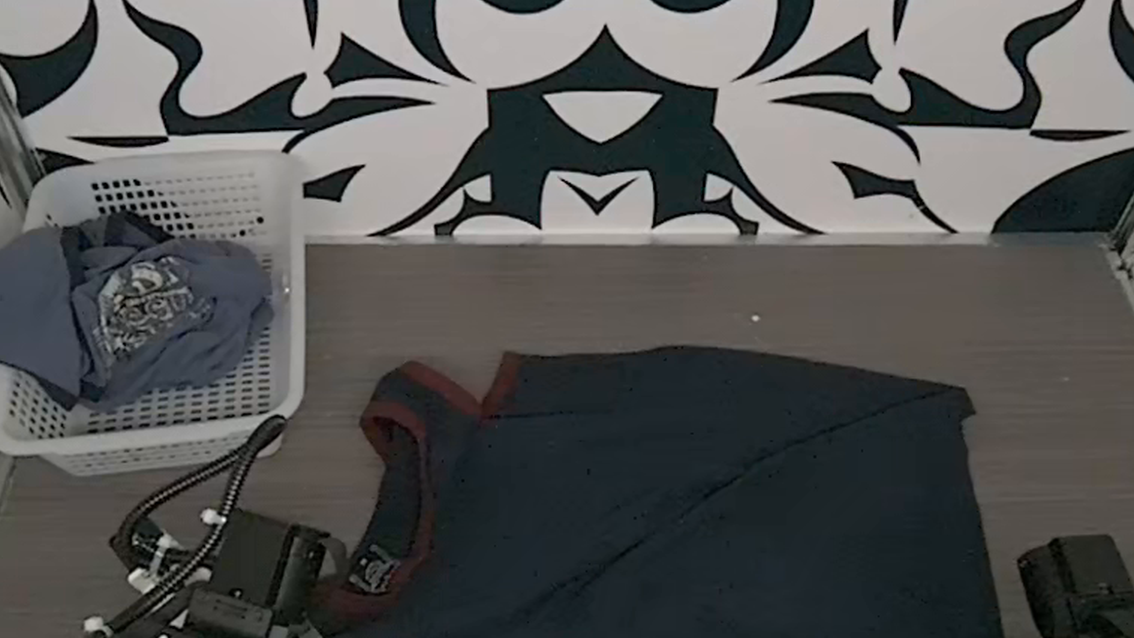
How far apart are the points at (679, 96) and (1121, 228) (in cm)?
53.9
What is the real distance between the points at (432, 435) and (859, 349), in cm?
46.7
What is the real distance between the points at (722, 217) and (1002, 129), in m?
0.301
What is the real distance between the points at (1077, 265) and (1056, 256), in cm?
2.4
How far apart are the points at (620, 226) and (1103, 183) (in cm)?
52.0
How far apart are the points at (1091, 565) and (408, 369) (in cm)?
59.2
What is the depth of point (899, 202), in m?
1.250
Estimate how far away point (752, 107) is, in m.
1.152
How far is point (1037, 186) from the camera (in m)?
1.230
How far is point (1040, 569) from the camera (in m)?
0.749
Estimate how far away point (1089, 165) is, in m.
1.206
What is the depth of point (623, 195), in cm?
123.5
